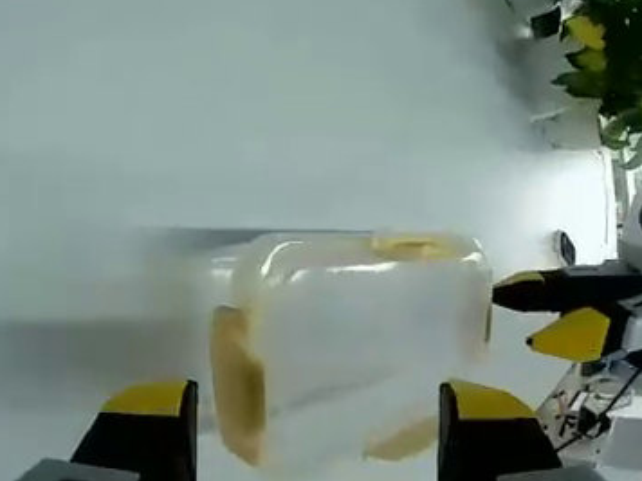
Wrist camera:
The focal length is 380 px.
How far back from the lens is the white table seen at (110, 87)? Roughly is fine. 153 millimeters
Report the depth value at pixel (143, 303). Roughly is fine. 166 millimeters
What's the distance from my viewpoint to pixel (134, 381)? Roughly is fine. 161 millimeters
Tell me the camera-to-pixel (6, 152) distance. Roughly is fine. 122 millimeters
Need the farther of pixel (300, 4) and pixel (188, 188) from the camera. pixel (300, 4)
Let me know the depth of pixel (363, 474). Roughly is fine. 258 millimeters
